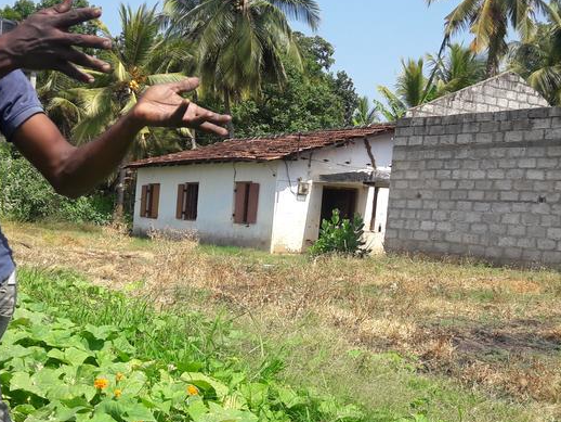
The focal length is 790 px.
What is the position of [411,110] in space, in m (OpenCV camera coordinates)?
(2.73, -2.11, 16.62)

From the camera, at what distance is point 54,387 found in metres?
3.02

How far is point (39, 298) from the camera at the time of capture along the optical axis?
20.1ft

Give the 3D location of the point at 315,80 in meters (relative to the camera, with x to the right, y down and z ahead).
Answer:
(1.51, -5.57, 34.10)

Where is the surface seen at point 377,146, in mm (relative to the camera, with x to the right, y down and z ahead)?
(2496, -1640, 20404)

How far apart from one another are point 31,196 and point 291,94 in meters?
11.9

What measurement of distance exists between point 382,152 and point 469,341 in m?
14.5

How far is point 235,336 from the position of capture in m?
4.84

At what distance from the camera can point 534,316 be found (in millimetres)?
7781

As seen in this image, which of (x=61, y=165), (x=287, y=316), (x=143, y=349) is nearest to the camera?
(x=61, y=165)

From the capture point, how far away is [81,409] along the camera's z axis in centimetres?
295

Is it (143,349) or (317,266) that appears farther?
(317,266)

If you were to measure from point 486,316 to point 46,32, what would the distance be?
6.66 meters

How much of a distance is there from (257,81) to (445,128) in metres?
12.0

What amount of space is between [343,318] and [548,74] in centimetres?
2306

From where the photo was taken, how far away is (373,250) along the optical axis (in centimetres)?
1880

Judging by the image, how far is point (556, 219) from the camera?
487 inches

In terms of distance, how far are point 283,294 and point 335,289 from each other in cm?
98

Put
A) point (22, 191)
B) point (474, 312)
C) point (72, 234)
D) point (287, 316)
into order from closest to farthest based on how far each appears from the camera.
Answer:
1. point (287, 316)
2. point (474, 312)
3. point (72, 234)
4. point (22, 191)

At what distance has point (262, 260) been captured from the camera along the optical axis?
1432 centimetres

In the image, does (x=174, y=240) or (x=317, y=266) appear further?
(x=174, y=240)

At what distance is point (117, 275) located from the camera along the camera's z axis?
9769 millimetres

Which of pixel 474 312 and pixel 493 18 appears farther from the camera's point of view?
pixel 493 18
